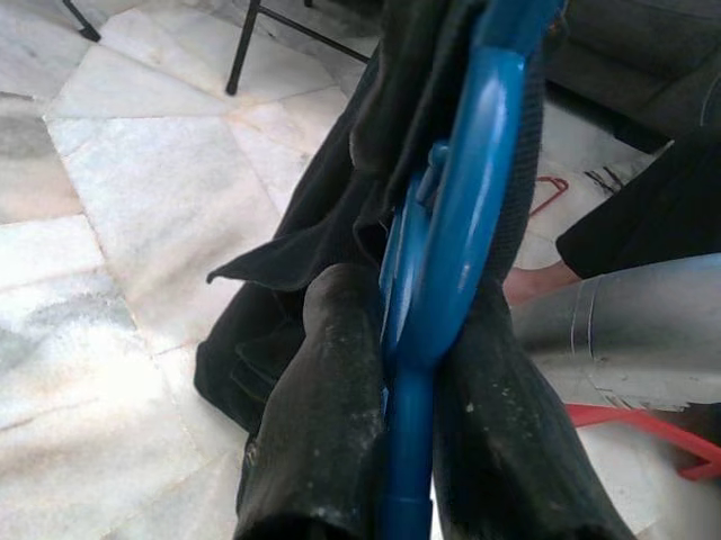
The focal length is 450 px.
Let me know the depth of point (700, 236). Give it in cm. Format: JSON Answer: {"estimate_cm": 57}
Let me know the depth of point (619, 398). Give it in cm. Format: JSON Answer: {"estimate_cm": 33}
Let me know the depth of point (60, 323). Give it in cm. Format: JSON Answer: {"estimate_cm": 70}
